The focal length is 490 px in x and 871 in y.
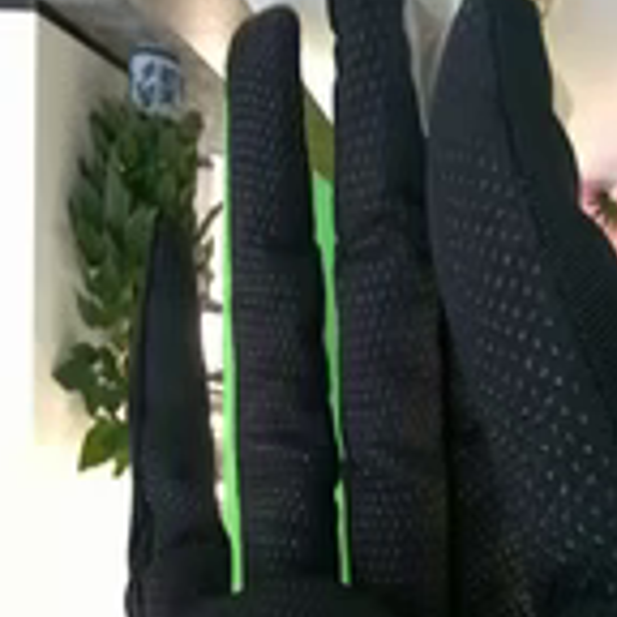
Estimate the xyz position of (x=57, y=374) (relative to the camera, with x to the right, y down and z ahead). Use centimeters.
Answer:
(-130.8, 20.1, 260.5)

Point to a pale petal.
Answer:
(426,10)

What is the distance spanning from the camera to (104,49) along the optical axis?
8.981 feet

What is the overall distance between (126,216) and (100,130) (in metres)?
0.31

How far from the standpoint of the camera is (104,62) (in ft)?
9.07

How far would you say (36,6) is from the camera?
2.38 m

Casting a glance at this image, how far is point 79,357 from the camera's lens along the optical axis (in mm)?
2683

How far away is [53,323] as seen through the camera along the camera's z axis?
2574mm

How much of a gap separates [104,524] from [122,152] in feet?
4.20

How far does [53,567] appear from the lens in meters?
2.65

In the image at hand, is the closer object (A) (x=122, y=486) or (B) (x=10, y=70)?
(B) (x=10, y=70)

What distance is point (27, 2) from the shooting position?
93.79 inches

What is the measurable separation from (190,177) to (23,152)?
82.4 centimetres

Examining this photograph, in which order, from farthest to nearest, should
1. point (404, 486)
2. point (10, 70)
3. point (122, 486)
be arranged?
point (122, 486), point (10, 70), point (404, 486)

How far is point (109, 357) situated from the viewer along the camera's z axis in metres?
2.78

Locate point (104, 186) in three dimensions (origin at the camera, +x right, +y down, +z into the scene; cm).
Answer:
(-108.7, -36.3, 269.9)

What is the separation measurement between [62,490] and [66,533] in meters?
0.15

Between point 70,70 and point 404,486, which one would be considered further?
point 70,70
